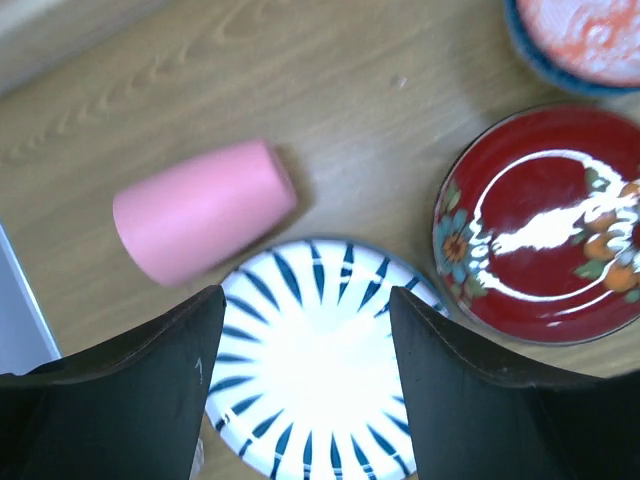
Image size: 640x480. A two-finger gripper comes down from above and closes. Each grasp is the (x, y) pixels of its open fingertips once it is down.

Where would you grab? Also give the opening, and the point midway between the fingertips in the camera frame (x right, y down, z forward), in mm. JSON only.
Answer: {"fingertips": [[188, 145], [241, 266]], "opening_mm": 90, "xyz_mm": [-74, -26, 267]}

